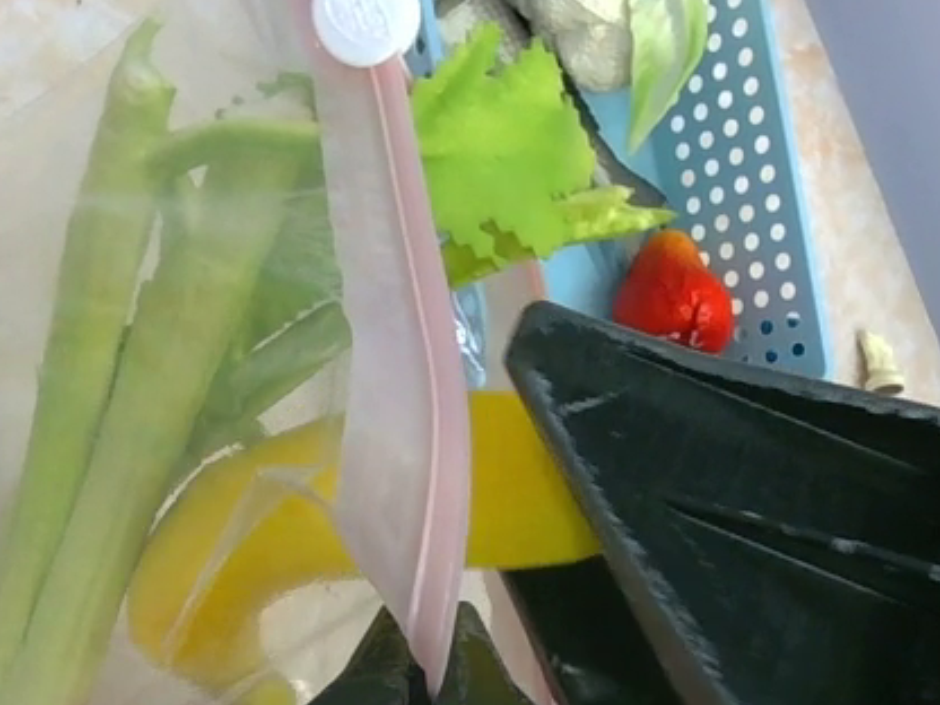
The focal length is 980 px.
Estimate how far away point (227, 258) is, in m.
0.198
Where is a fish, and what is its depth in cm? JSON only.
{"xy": [471, 1], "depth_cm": 43.7}
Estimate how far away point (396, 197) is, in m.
0.144
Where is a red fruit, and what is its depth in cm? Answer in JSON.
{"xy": [676, 301], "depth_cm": 48.7}
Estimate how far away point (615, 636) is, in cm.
19.8
